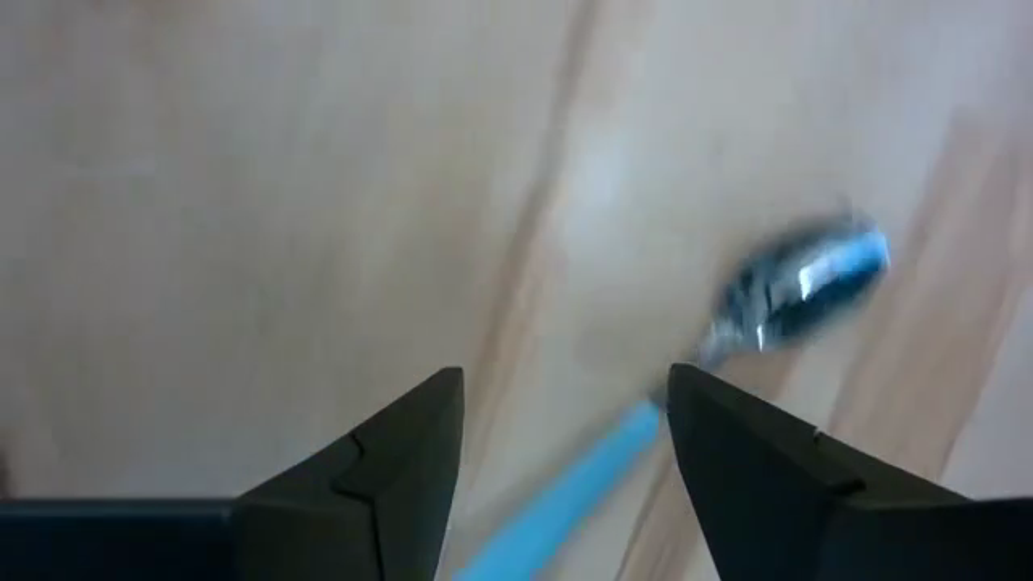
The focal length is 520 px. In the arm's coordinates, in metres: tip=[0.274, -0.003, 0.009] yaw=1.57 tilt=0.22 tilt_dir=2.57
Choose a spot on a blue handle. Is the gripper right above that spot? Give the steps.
Blue handle: pixel (514, 555)
Where the gripper would land: (549, 353)
Gap right in the picture ≈ -0.009 m
Gap up in the picture ≈ -0.058 m
Picture right, in the arm's axes = (cos(yaw), sin(yaw)) = (cos(1.57), sin(1.57)) = (0.001, 1.000)
Picture up, in the arm's axes = (-sin(yaw), cos(yaw)) = (-1.000, 0.001)
Move = gap right × picture right + gap up × picture up = -0.009 × (0.001, 1.000) + (-0.058) × (-1.000, 0.001) = (0.058, -0.009) m
Goal = tip + move = (0.274, -0.003) + (0.058, -0.009) = (0.332, -0.012) m
Length of the move = √(0.058² + (-0.009)²) = 0.059 m
Lined up (within 0.02 m)? 0.059 ≥ 0.02, so no
